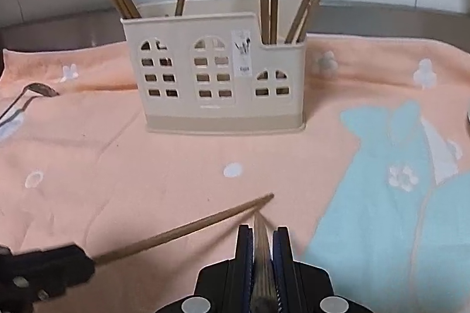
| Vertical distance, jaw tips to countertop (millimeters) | 131 |
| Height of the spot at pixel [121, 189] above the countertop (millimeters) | 0 |
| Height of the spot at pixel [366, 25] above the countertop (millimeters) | 87 |
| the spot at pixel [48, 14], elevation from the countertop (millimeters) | 118 |
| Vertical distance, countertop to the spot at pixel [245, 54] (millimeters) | 96 |
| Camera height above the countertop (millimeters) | 239 |
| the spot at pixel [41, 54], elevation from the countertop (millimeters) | 57 |
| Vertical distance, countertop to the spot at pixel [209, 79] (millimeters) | 68 |
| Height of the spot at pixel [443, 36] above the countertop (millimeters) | 84 |
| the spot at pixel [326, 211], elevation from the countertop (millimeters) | 0 |
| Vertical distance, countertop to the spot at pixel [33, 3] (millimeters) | 143 |
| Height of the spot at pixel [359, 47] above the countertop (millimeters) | 59 |
